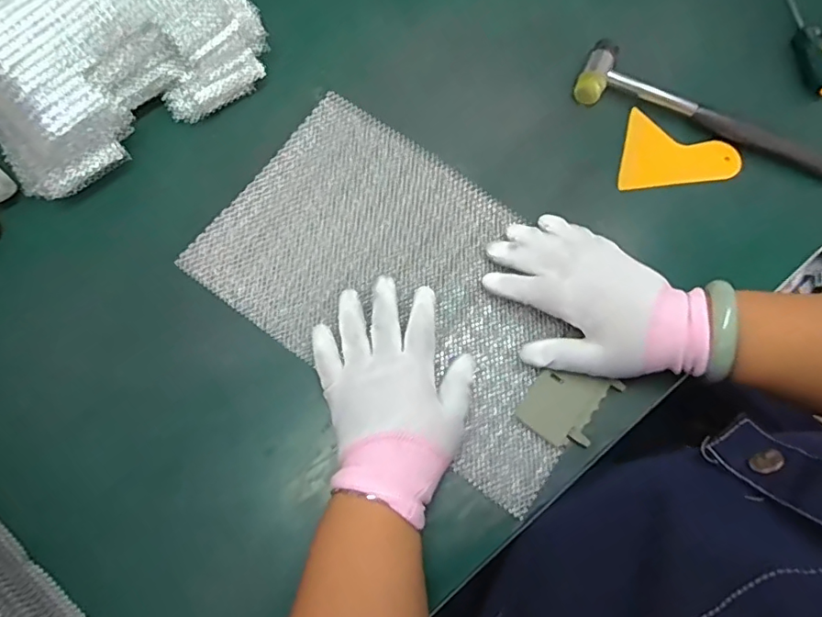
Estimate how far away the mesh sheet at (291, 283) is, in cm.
43.3
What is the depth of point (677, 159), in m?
0.469
